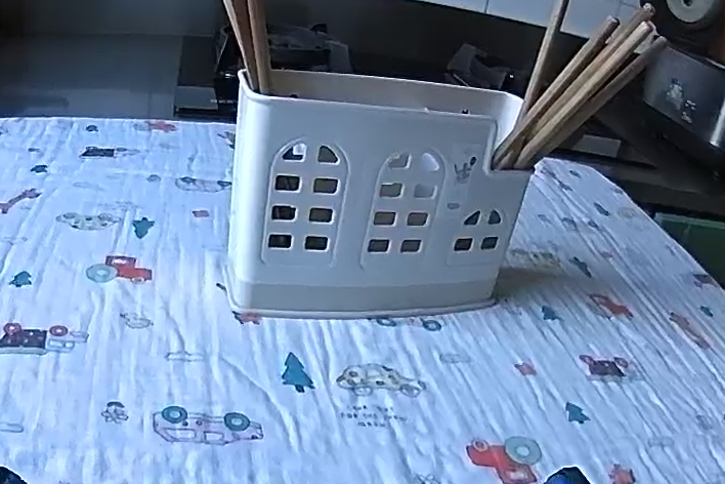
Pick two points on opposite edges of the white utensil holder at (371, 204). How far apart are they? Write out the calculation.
Real size ≈ 15.7 cm
Edges: (371, 314), (388, 78)
Apparent size = √((388 - 371)² + (314 - 78)²) = 237 px
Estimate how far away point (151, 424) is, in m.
0.318
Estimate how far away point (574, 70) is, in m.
0.315
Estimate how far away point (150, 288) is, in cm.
41.6
